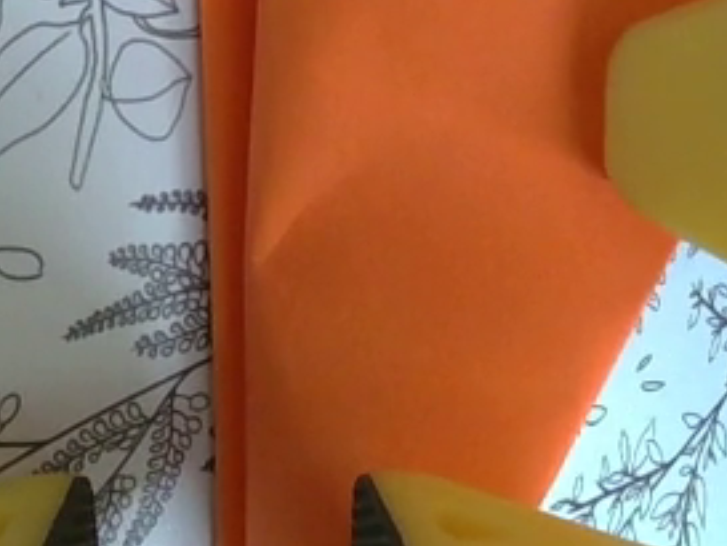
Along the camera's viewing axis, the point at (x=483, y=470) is 11.2 cm out.
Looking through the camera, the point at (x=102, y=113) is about 9.3 cm away.
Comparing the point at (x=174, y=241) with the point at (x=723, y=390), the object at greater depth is the point at (x=723, y=390).
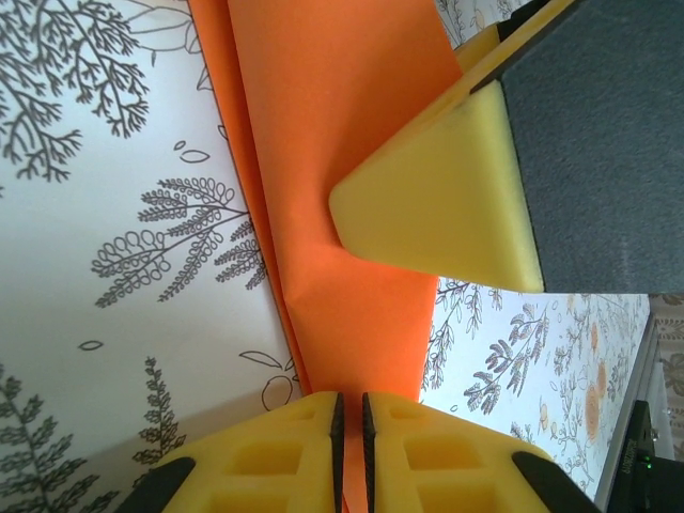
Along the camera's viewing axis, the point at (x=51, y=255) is 6.4 cm out.
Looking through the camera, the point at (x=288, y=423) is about 7.4 cm away.
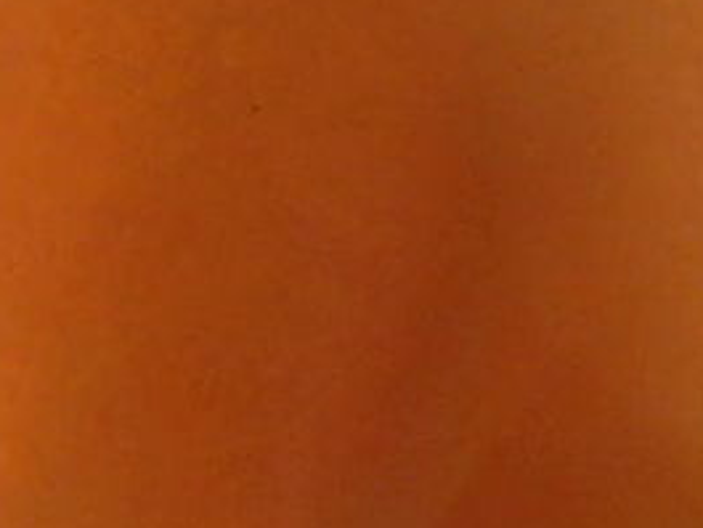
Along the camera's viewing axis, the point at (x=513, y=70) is 6.9 cm out.
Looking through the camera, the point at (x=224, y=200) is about 8.2 cm away.
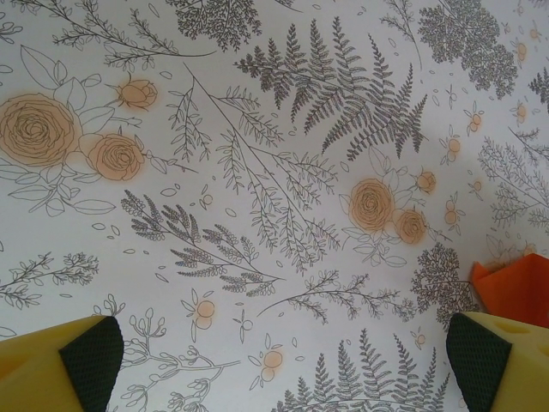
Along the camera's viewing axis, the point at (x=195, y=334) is 20.3 cm out.
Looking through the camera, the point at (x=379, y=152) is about 25.5 cm away.
